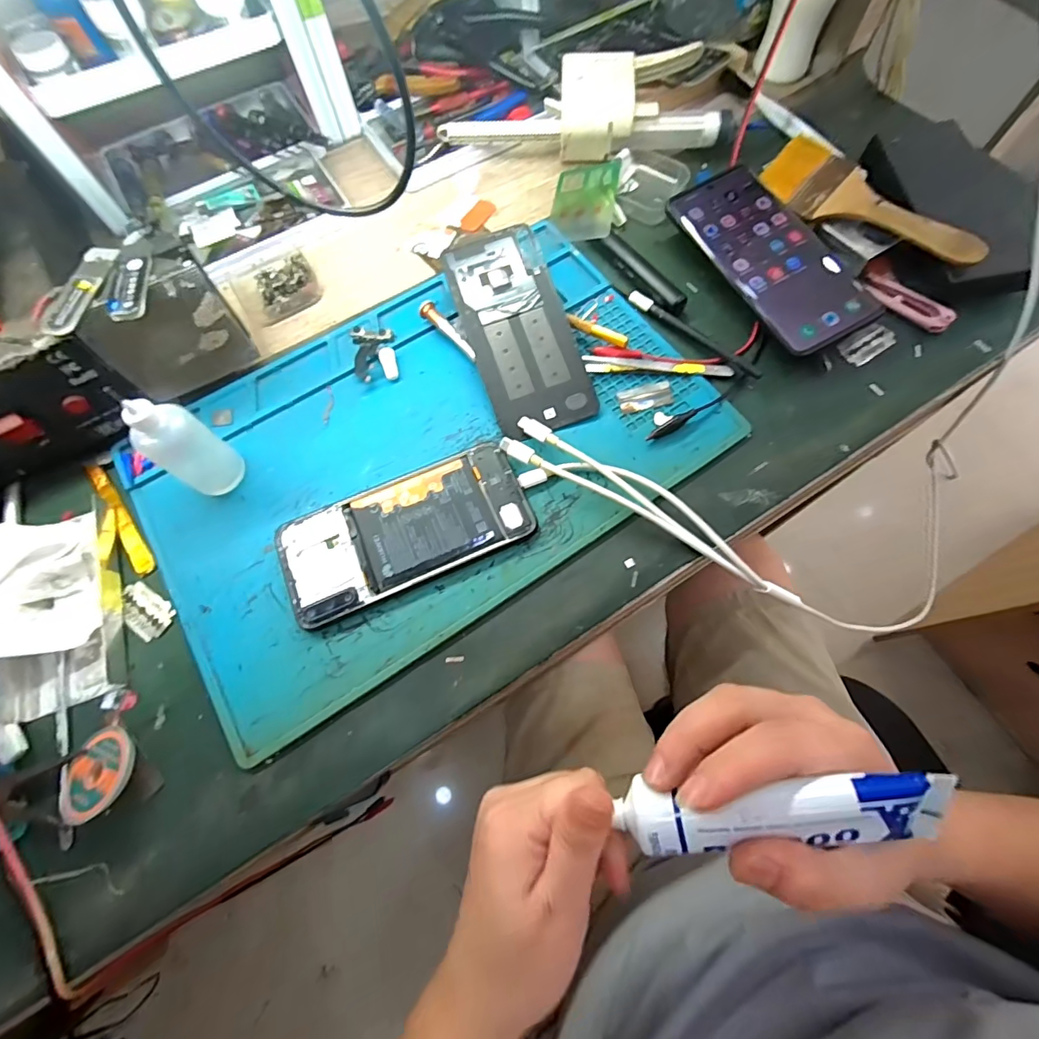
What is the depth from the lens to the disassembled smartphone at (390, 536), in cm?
31.4
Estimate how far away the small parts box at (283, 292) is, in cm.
38.9
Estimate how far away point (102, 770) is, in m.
0.261
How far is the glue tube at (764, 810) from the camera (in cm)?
19.2
